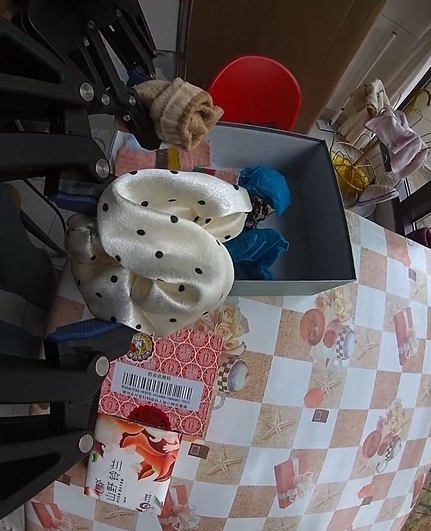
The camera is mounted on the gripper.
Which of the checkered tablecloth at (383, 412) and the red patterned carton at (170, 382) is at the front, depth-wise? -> red patterned carton
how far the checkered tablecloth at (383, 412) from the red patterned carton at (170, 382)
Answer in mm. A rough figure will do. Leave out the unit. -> 382
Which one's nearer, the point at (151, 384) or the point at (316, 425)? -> point at (151, 384)
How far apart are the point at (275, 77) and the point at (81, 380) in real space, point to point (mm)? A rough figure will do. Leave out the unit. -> 800
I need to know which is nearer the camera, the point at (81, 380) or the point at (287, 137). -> point at (81, 380)
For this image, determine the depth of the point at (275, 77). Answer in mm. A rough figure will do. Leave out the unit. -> 589
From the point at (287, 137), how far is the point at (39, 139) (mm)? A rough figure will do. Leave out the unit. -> 337
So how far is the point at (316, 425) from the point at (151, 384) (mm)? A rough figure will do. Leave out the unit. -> 278
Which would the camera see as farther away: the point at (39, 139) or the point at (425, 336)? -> point at (425, 336)
